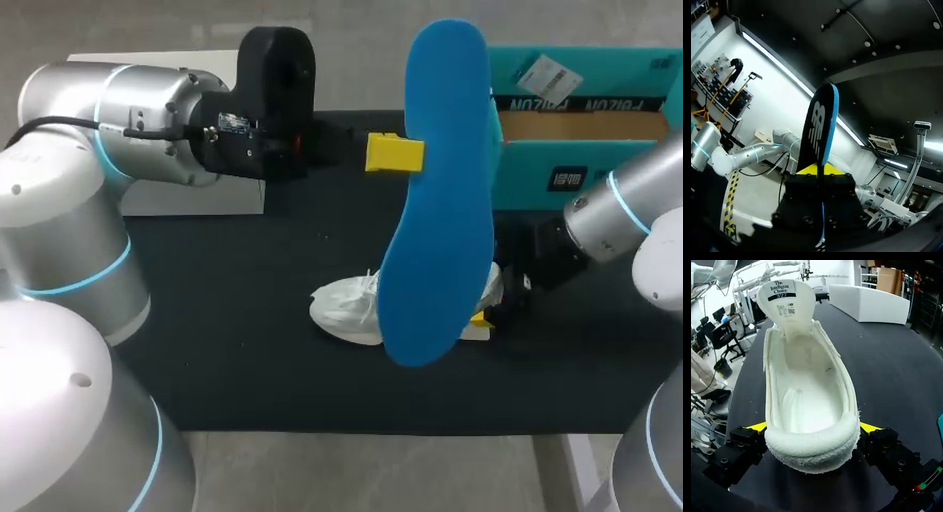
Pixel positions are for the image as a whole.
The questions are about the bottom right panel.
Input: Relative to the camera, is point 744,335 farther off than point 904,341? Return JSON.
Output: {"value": true}
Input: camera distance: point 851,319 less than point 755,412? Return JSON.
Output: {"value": false}
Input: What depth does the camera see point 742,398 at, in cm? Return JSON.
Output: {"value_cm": 19.1}
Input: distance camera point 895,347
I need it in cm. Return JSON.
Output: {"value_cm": 24.9}
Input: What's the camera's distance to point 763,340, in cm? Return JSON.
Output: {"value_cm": 32.4}
